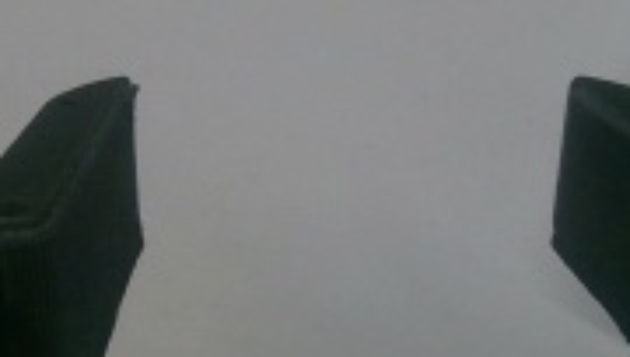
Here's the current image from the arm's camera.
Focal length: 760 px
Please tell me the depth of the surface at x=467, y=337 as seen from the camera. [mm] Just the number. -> 221
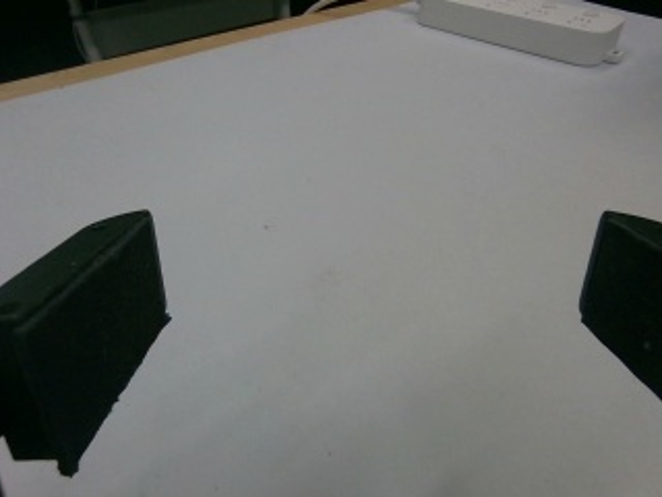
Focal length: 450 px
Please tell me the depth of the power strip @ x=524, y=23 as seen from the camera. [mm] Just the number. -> 436
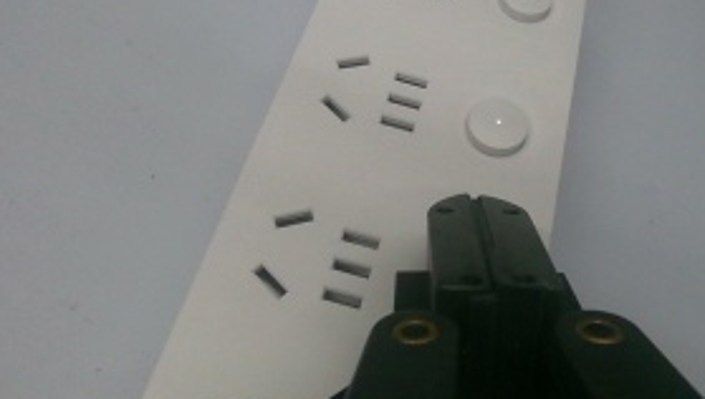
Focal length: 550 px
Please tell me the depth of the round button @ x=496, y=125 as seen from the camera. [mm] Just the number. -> 123
